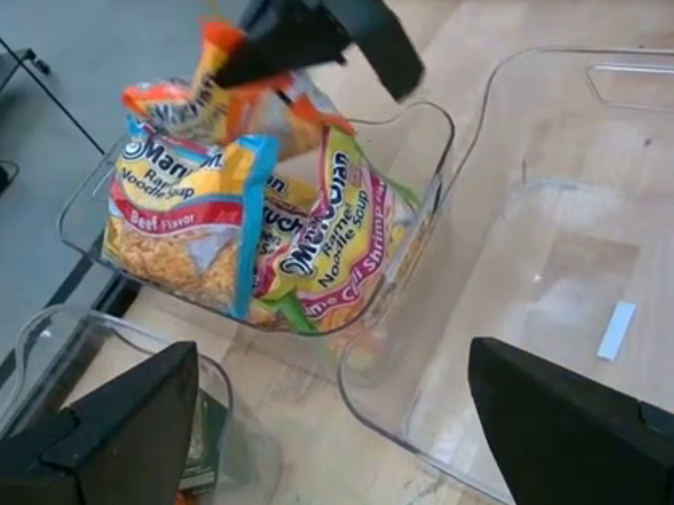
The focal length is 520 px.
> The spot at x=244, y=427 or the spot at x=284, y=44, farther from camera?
spot at x=244, y=427
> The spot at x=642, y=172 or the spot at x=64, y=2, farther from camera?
spot at x=64, y=2
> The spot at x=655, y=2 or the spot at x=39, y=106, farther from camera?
spot at x=39, y=106
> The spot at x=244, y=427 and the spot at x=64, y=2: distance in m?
3.685
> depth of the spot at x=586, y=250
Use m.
0.368
